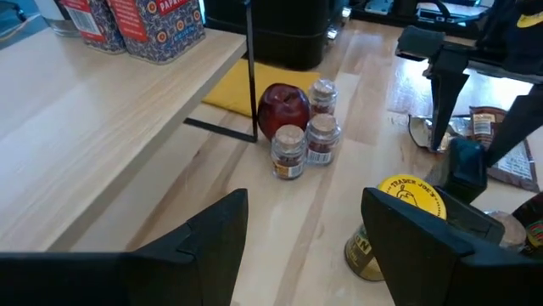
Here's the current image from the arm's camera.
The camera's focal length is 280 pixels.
Suppose the yellow-lidded jar seen at (404, 186) were placed in the red-lidded spice jar seen at (289, 144)'s spot. Would it appear larger in the camera image than it does now? Return JSON.
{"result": "no"}
To push the yellow-lidded jar seen at (404, 186) toward the red-lidded spice jar seen at (289, 144), should I put my hand on the right or left side of the yellow-lidded jar seen at (404, 186), as seen from the camera? Return JSON.
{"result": "right"}
If this photo were printed on thin paper and held up to a light, would the yellow-lidded jar seen at (404, 186) look to the right or left of the red-lidded spice jar seen at (289, 144) when seen from the back? Return JSON.
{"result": "left"}
